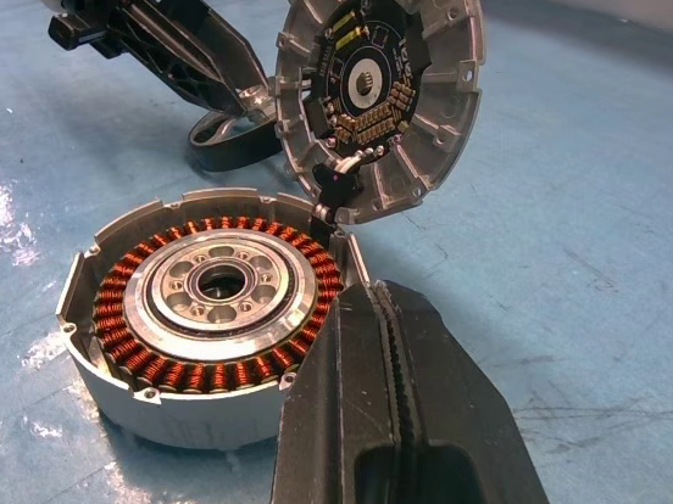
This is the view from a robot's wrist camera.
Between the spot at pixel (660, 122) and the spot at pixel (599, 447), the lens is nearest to the spot at pixel (599, 447).
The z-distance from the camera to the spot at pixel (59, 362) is 15.9 centimetres.
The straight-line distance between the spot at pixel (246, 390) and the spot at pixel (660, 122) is 34.2 centimetres.
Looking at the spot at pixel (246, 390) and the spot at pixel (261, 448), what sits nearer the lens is the spot at pixel (246, 390).
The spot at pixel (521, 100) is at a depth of 34.4 centimetres.
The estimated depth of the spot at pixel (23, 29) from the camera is 40.9 centimetres.
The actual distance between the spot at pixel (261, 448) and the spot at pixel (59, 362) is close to 7.6 centimetres.
